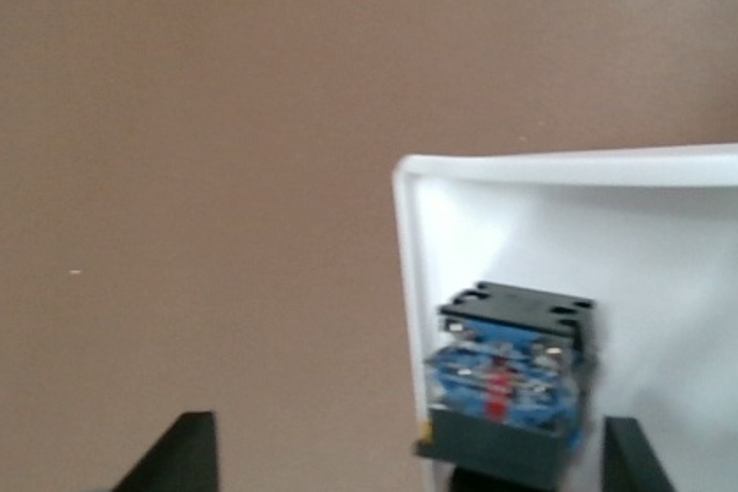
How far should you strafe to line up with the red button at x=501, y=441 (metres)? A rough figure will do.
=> 0.02 metres to the right.
